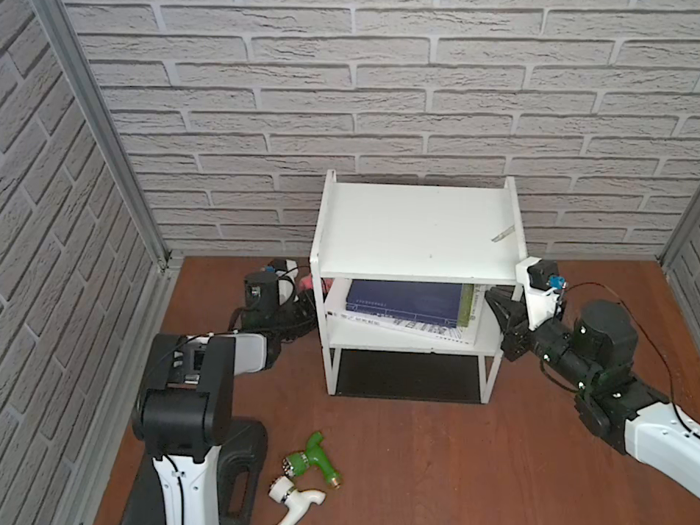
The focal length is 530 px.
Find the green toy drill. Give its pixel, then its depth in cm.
(295, 464), 88.3 cm
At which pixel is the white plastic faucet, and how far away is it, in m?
(295, 501), 0.859 m
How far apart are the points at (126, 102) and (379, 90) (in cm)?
46.1
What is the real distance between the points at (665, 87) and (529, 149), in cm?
25.2
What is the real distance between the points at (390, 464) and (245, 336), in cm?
34.4
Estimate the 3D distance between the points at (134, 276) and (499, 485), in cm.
86.9
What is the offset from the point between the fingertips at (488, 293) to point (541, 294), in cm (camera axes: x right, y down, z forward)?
4.3, 0.4, -12.7
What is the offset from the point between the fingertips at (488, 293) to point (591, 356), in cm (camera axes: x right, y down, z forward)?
9.3, 7.9, -16.0
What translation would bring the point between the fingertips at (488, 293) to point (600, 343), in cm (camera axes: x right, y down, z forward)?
9.6, 6.2, -17.9
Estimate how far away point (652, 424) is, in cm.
57.9
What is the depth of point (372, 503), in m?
0.877
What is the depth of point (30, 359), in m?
0.816
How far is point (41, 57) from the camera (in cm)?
84.0
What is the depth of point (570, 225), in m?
1.204
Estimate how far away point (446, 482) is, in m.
0.902
